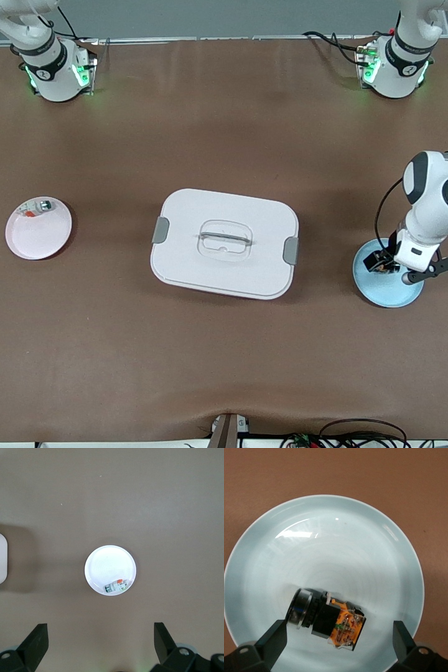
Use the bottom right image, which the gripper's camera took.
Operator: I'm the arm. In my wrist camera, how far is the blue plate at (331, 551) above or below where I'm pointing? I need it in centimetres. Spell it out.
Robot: Up by seven centimetres
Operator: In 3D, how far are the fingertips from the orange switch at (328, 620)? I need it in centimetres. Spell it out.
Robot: Two centimetres
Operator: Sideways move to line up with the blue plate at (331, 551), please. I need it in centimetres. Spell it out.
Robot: Left by one centimetre
